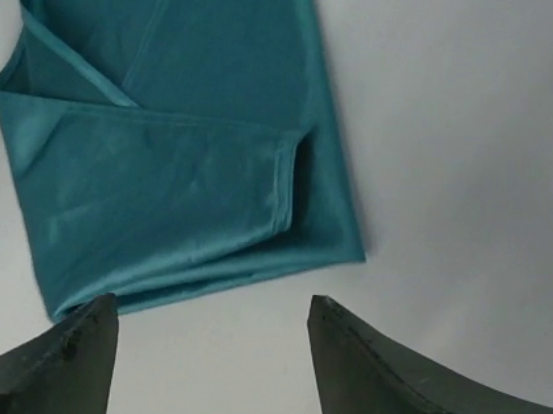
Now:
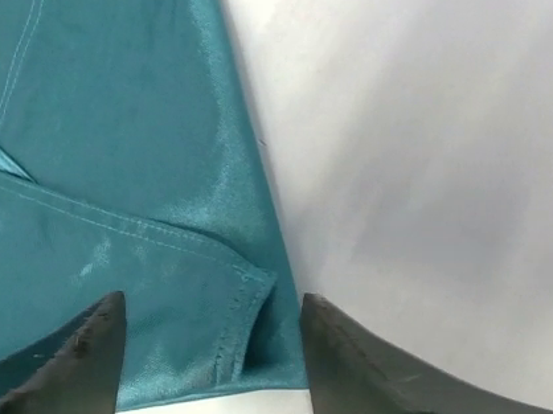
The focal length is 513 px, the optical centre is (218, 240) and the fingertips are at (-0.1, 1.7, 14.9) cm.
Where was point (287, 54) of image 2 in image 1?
[362, 21]
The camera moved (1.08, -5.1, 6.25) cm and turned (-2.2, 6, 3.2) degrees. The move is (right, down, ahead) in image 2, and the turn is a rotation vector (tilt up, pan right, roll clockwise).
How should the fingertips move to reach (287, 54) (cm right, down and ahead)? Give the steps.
In image 1: (362, 21)
Lens distortion: small
With the camera's turn undone = (362, 21) rotated by (2.2, -6, -3.2) degrees = (295, -4)
Disparity in y = -4 - 54 = -58 px
Pixels from centre = -4 - 240 = -244 px
Depth = (focal length × move down - pixels from centre × move ahead) / disparity = (513 × (-5.1) - (-244) × 6.25) / (-58) = (-2616.3 - (-1525)) / (-58) = -1091.3 / (-58) = 18.8 cm
Right of the camera = (x - centre x) × depth / focal length = (287 - 218) × 18.8 / 513 = 2.5 cm
Down from the camera = (y - centre y) × depth / focal length = (54 - 240) × 18.8 / 513 = -6.8 cm
From the fingertips = (right, down, depth) - fingertips = (2.5, -6.8, 18.8) - (-0.1, 1.7, 14.9) = (2.6, -8.5, 3.9) cm
Between the fingers? no
